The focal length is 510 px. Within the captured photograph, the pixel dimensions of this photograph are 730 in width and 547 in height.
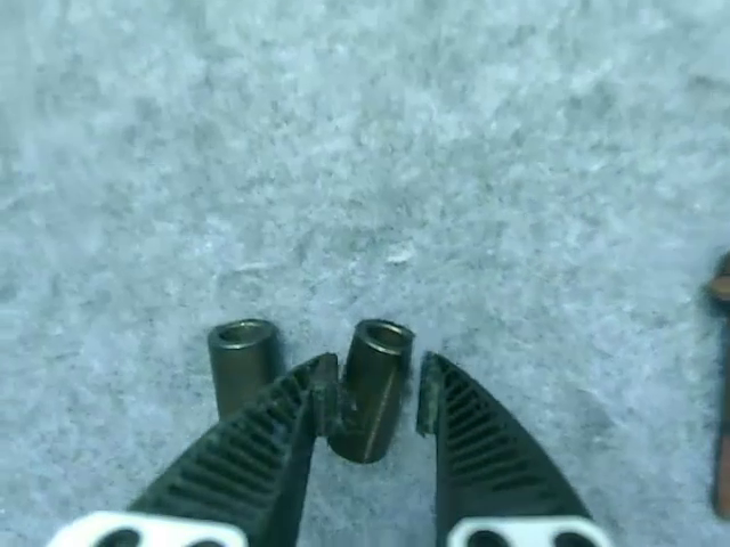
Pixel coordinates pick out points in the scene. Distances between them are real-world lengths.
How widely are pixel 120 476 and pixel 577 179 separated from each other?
0.165 meters

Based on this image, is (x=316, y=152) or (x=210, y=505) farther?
(x=316, y=152)

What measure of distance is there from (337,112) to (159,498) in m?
0.089

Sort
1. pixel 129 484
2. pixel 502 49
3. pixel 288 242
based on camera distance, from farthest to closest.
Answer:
pixel 129 484, pixel 288 242, pixel 502 49

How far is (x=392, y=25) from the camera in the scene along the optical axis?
0.383 ft

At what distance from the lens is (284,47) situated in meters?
0.121

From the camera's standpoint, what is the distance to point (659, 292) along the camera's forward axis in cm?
12.6

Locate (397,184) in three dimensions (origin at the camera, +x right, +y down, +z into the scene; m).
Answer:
(0.005, -0.022, 0.127)

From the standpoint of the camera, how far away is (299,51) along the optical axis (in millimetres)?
121

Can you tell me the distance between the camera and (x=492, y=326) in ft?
0.443

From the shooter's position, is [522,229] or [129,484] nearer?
[522,229]

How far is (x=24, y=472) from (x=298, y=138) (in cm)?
15.0

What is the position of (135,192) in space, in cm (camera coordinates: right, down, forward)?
(-6.5, -2.2, 13.8)

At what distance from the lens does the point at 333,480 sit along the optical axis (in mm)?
157

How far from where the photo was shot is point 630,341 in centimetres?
13.1

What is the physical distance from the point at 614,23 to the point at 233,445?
0.379 ft

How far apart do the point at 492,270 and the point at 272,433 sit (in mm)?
66

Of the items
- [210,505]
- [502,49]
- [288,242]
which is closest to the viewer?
[210,505]

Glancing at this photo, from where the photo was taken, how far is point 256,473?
8.8 centimetres

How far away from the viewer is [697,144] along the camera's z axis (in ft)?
0.377

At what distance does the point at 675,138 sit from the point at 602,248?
0.029 m

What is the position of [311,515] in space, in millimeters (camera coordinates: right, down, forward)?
(-21, 76, 162)
